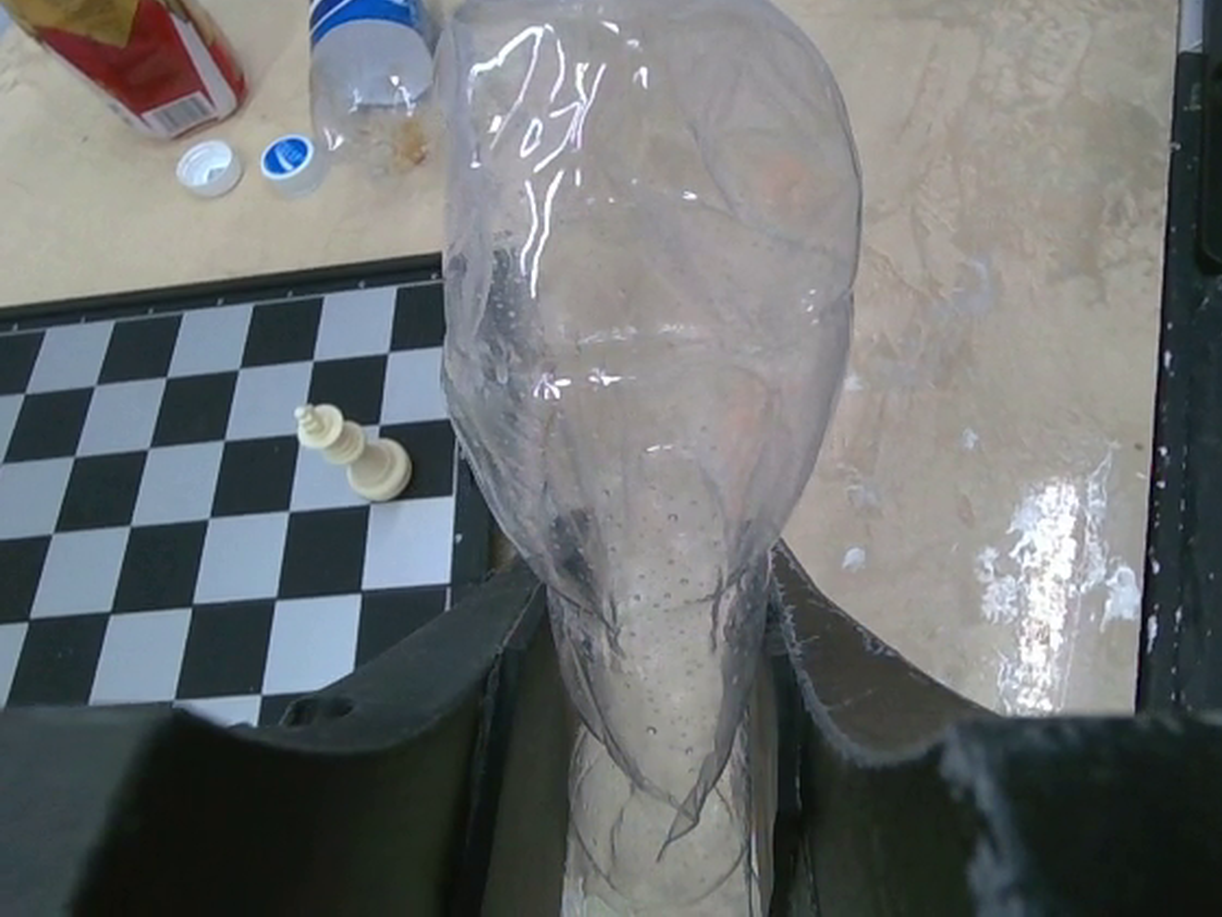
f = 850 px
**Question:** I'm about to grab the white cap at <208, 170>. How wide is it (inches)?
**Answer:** About 1.3 inches.

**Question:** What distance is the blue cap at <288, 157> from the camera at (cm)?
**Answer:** About 44.5 centimeters.

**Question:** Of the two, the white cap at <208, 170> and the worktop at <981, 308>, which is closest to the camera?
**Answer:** The worktop.

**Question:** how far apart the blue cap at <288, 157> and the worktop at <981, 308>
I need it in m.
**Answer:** About 0.360 meters.

